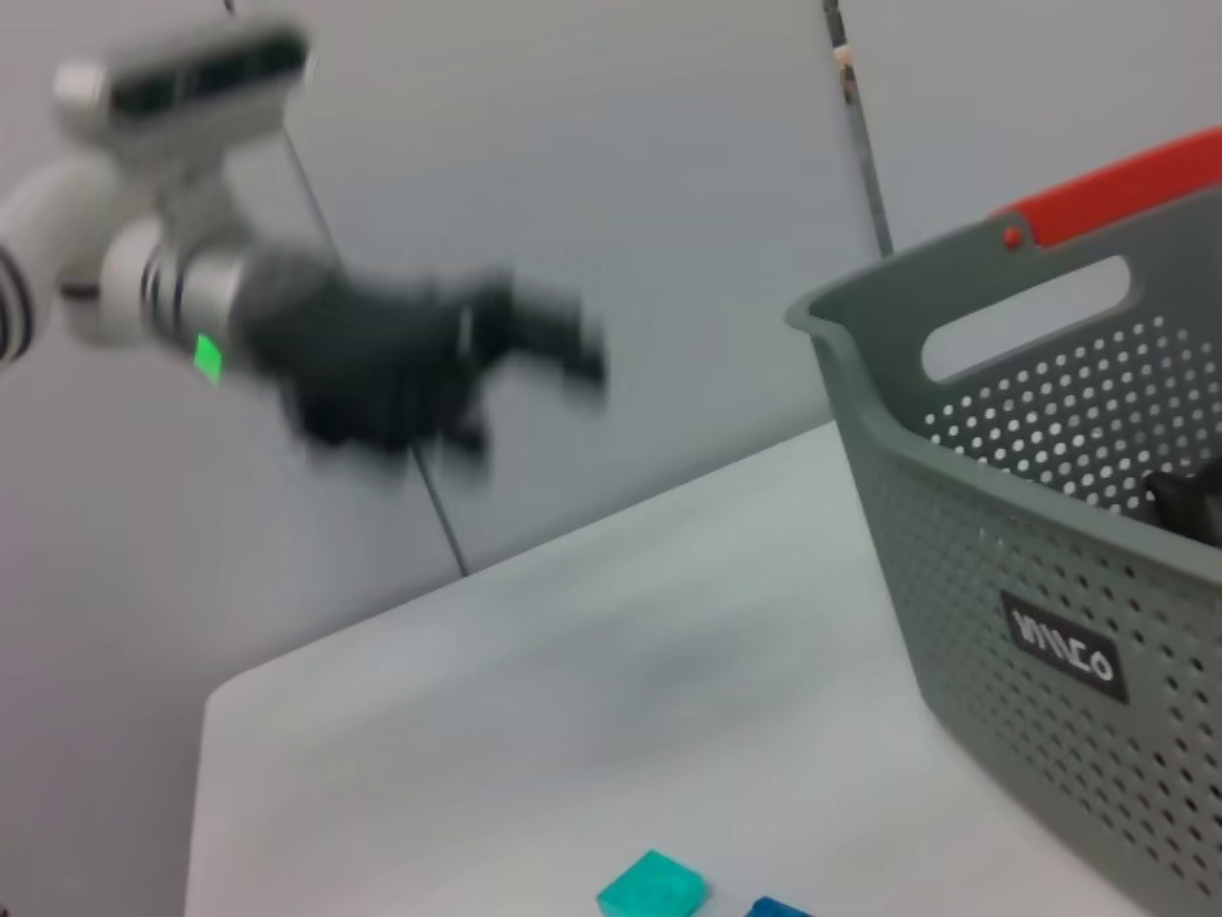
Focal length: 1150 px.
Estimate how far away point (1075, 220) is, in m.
0.517
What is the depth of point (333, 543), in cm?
87.4
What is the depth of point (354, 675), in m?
0.765
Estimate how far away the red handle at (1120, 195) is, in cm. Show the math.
Actual size ≈ 2.3 cm
Edges: (1110, 167), (1128, 215)
Apparent size = √((1128 − 1110)² + (215 − 167)²) = 51 px
Depth = focal length × actual size / apparent size = 1150 × 2.3 / 51 = 51.9 cm
